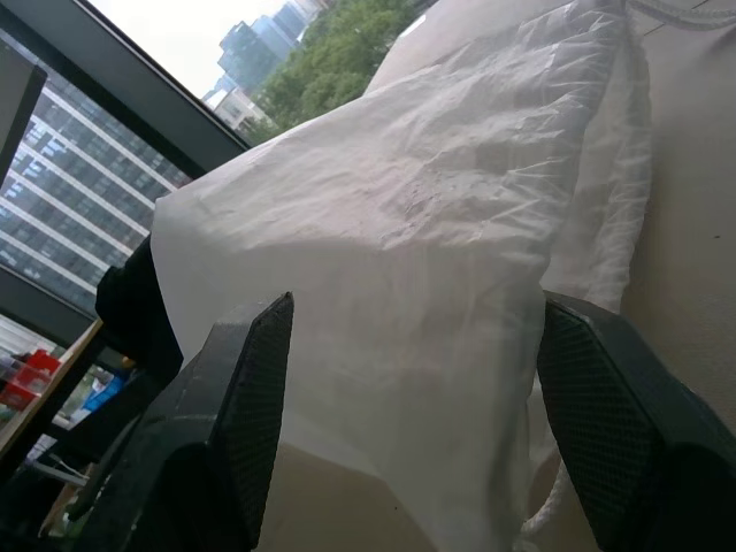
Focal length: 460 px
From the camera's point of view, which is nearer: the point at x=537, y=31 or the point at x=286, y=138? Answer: the point at x=537, y=31
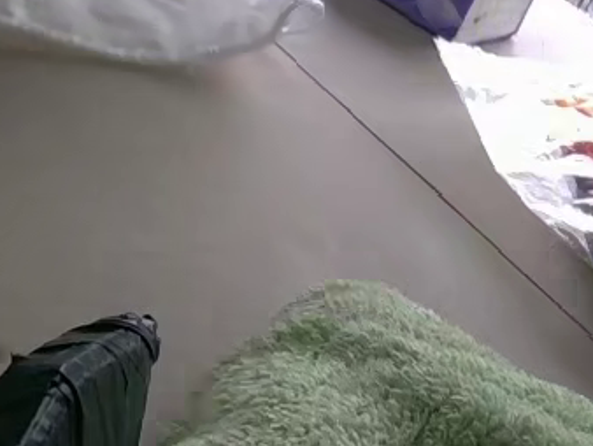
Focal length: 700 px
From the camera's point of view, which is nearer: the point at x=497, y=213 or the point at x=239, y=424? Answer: the point at x=239, y=424
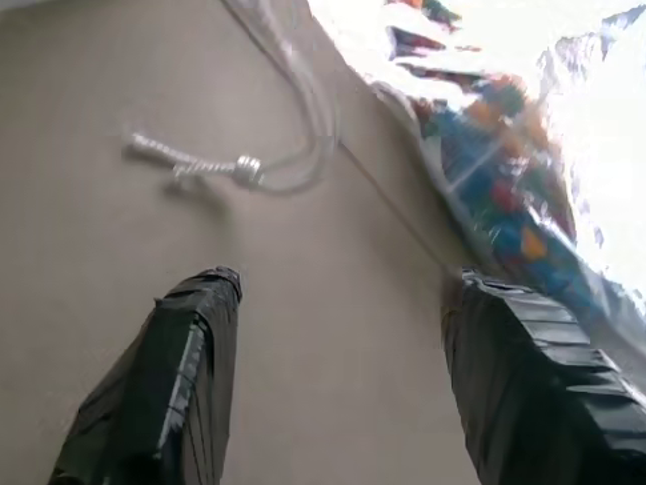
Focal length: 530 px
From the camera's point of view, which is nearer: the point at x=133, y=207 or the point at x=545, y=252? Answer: the point at x=133, y=207
